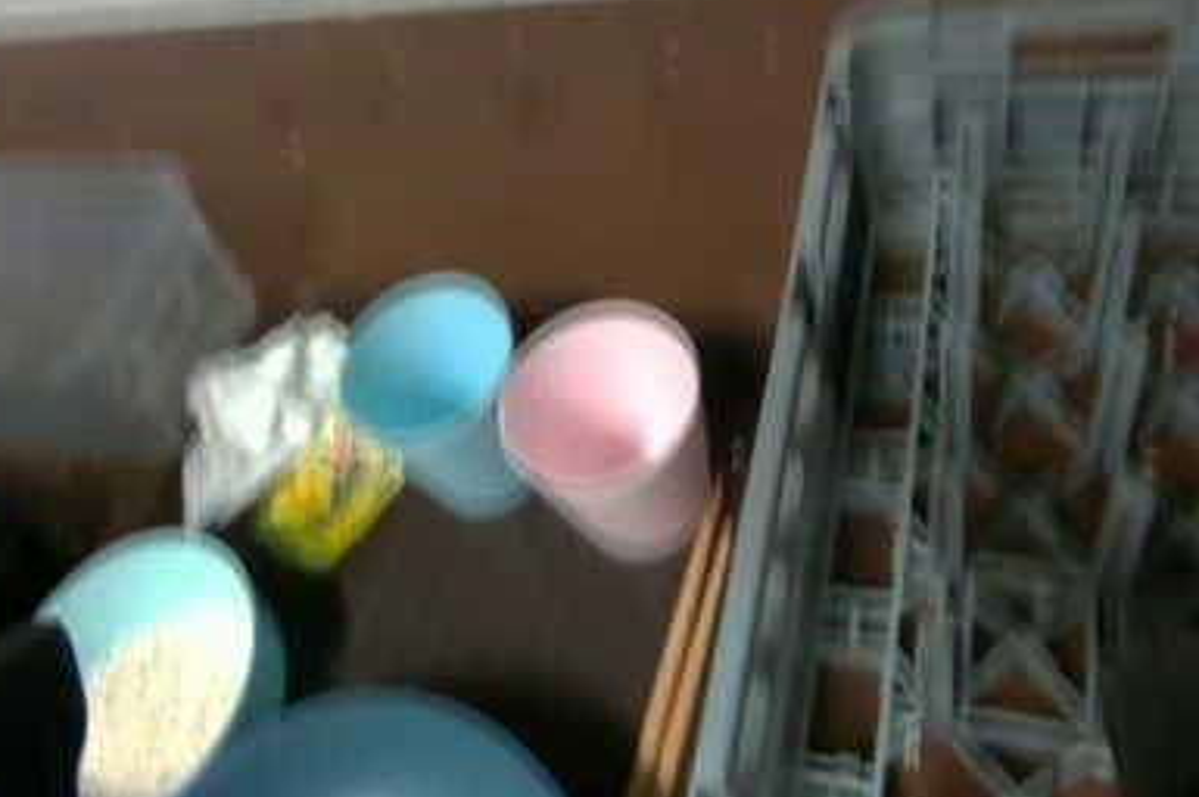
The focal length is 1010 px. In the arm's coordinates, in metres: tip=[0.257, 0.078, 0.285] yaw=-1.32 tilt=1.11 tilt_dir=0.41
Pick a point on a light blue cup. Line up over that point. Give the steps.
Light blue cup: pixel (434, 334)
Going straight down, the gripper lands: below the image
Error right in the image ≈ -0.143 m
Error up in the image ≈ 0.233 m
Image right, in the arm's axes = (cos(yaw), sin(yaw)) = (cos(-1.32), sin(-1.32)) = (0.248, -0.969)
Image up, in the arm's axes = (-sin(yaw), cos(yaw)) = (0.969, 0.248)
Move = error right · image right + error up · image up = -0.143 · (0.248, -0.969) + 0.233 · (0.969, 0.248) = (0.190, 0.196) m
Goal = tip + move = (0.257, 0.078) + (0.190, 0.196) = (0.447, 0.274) m
Distance to move = √(0.190² + 0.196²) = 0.273 m
Lined up before the move (within 0.02 m)? 0.273 ≥ 0.02, so no
